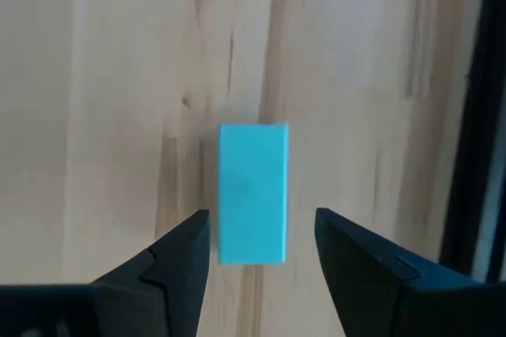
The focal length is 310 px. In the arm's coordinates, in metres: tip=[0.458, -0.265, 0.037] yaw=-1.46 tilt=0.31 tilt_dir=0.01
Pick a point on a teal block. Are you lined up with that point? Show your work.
Teal block: at (251, 191)
Going straight down, the gripper lands at: (260, 208)
Offset right in the picture ≈ -0.004 m
Offset up in the picture ≈ 0.008 m
Picture right, in the arm's axes = (cos(yaw), sin(yaw)) = (cos(-1.46), sin(-1.46)) = (0.111, -0.994)
Picture up, in the arm's axes = (-sin(yaw), cos(yaw)) = (0.994, 0.111)
Move = offset right × picture right + offset up × picture up = -0.004 × (0.111, -0.994) + 0.008 × (0.994, 0.111) = (0.008, 0.005) m
Goal = tip + move = (0.458, -0.265) + (0.008, 0.005) = (0.466, -0.260) m
Length of the move = √(0.008² + 0.005²) = 0.009 m
Lined up (within 0.02 m)? 0.009 < 0.02, so yes
